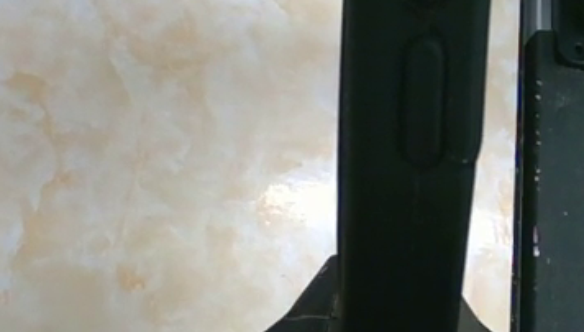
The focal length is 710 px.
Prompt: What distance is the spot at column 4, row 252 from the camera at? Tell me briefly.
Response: Maybe 0.355 meters.

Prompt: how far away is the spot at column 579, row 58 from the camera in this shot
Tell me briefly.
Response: 0.445 meters from the camera.

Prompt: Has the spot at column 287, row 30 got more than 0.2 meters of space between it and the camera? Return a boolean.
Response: true

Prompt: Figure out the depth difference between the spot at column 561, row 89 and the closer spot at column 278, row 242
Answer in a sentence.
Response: I'd say 0.061 meters.

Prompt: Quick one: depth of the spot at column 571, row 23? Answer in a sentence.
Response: It's about 0.452 meters away.

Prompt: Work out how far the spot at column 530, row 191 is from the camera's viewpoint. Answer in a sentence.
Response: I'd say 0.418 meters.

